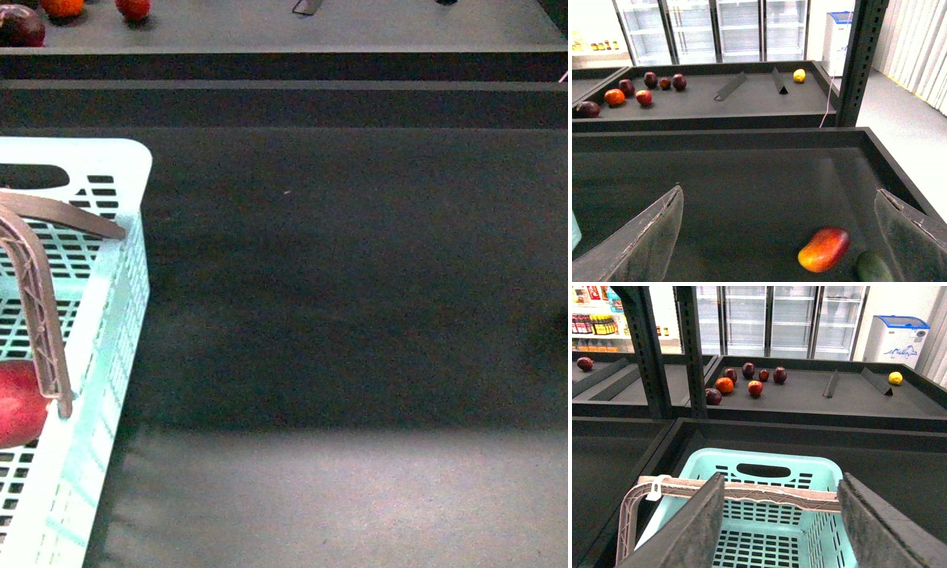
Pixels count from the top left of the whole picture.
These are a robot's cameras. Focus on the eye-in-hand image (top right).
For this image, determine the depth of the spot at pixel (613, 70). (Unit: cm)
145.6 centimeters
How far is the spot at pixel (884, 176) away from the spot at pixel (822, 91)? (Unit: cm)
64.3 centimeters
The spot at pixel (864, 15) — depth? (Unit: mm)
631 millimeters
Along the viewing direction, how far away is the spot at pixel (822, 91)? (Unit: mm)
1197 millimeters
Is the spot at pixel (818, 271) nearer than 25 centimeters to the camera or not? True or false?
False
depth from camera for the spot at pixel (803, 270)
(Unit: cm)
45.9 centimeters
